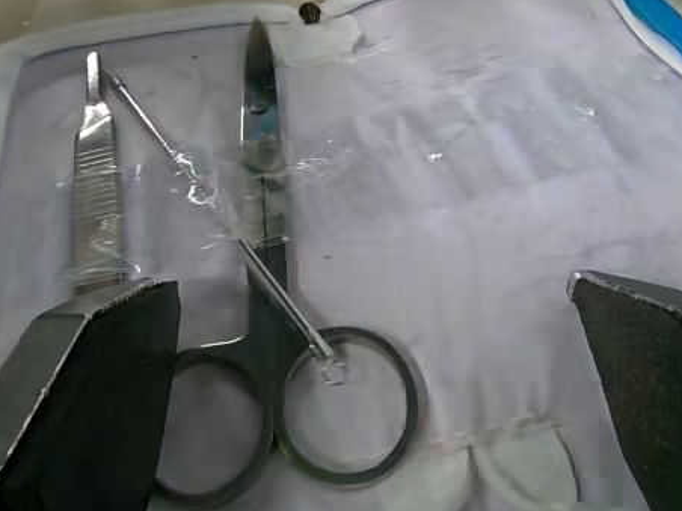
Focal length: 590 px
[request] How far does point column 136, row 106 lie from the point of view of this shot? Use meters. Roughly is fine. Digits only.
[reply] 0.15
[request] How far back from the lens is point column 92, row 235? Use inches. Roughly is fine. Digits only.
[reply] 5
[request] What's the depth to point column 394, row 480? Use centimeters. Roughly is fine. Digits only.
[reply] 9
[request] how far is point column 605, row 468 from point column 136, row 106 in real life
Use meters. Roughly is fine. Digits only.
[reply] 0.13
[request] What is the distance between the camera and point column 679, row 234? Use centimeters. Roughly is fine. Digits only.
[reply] 12
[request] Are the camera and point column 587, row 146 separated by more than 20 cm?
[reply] nope
